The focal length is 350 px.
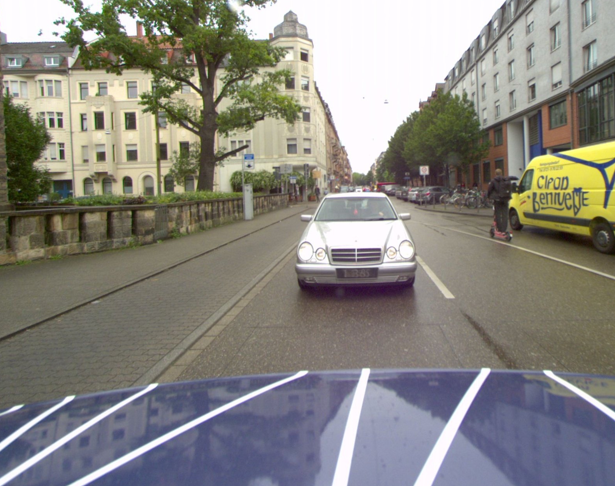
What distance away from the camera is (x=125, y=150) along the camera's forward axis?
43502 mm

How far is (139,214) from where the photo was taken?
1016cm

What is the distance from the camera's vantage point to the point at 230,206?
1656 centimetres

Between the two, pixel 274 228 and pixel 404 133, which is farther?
pixel 404 133

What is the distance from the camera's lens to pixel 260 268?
25.5ft

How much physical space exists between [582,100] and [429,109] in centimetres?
2292

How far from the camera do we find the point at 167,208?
1152cm

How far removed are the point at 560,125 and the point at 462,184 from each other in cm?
1955

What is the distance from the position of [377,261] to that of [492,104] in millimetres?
36601

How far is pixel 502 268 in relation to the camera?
663 cm

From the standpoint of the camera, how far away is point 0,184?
35.2ft

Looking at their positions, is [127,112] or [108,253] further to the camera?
[127,112]

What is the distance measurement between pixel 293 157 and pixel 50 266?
108 ft

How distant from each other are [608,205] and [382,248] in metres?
5.46

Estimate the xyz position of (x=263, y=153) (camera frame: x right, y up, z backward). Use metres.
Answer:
(-4.54, 10.38, -40.92)

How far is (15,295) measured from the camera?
21.7 feet

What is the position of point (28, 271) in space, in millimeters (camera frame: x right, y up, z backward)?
(-5476, -469, -8442)

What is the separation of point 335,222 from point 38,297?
4833 millimetres

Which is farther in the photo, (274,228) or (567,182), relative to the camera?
(274,228)

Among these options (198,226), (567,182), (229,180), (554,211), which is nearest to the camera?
(567,182)

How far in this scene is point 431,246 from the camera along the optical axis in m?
9.49

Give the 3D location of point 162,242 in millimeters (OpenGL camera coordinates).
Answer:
(-4085, 125, -11472)

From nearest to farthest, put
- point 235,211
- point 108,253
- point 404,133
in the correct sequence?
point 108,253 < point 235,211 < point 404,133
